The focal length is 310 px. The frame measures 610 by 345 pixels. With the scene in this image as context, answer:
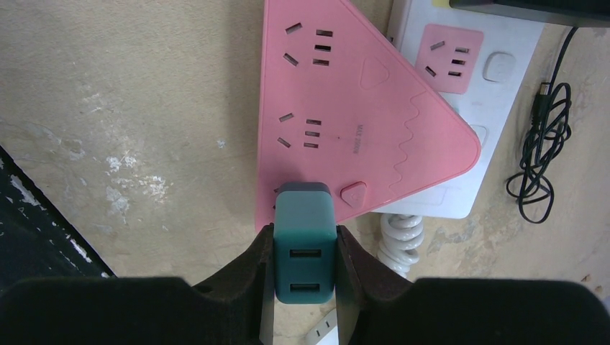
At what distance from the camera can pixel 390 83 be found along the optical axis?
0.15 meters

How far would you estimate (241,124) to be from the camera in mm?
187

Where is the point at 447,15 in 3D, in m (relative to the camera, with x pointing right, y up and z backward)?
(0.073, 0.087, -0.167)

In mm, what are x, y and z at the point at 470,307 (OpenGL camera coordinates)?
(17, -14, -32)

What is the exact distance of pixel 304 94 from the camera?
5.97 inches

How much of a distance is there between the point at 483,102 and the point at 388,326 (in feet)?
0.59

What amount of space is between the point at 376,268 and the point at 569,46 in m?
0.28

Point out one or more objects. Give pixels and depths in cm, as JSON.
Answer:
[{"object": "white power strip", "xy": [497, 89], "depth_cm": 18.5}, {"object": "teal plug", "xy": [303, 253], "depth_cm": 12.3}, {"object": "pink adapter", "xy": [346, 122], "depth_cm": 15.5}]

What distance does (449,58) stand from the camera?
0.581 ft

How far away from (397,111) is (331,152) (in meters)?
0.04

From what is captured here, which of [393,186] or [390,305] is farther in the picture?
[393,186]

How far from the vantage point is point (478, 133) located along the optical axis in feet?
0.64

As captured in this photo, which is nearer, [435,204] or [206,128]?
[206,128]

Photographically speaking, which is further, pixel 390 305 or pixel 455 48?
pixel 455 48

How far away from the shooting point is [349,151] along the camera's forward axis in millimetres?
161

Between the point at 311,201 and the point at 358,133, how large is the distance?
4.4 centimetres

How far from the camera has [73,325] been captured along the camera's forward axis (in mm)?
31

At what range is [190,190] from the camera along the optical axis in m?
0.20
